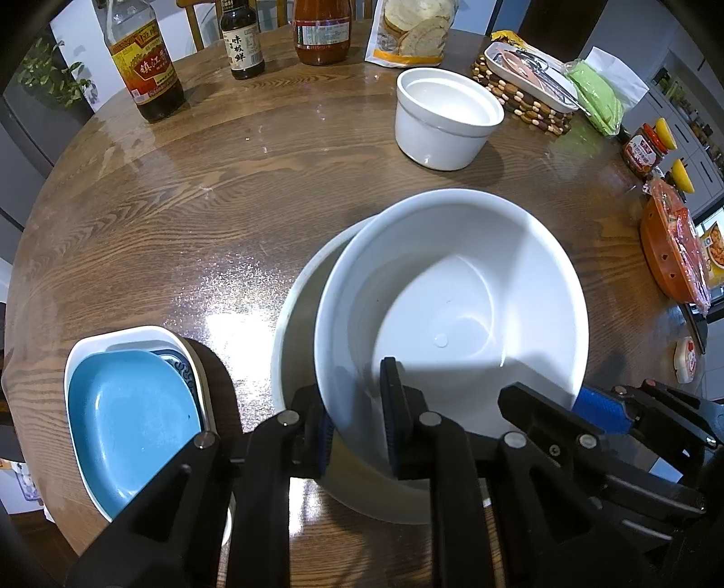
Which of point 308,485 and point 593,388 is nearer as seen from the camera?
point 308,485

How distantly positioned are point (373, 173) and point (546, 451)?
209mm

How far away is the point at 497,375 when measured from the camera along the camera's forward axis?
0.126 metres

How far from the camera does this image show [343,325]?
0.100 meters

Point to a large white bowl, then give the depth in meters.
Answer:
(452, 311), 0.131 meters

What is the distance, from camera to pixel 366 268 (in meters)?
0.106

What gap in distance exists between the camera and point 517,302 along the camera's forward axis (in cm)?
12.3

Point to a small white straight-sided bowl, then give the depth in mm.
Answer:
(444, 118), 148 mm

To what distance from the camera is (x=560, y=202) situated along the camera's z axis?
215mm

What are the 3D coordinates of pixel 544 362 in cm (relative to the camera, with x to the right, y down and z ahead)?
(8.6, 3.2, 10.8)

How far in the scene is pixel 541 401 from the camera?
0.272ft

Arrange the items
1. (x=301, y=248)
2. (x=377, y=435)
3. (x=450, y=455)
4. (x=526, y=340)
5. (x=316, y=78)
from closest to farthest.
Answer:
(x=450, y=455)
(x=377, y=435)
(x=526, y=340)
(x=301, y=248)
(x=316, y=78)

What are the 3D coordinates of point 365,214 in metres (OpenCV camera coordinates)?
(0.001, -0.057, 0.191)

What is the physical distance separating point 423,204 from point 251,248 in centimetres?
12.7

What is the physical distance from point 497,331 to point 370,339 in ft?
0.219

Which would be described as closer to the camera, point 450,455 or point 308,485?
point 450,455

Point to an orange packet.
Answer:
[674,253]

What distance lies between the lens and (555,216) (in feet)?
0.681

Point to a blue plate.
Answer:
(131, 415)

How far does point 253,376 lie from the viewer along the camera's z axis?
0.503 ft

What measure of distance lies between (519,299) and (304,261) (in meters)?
0.130
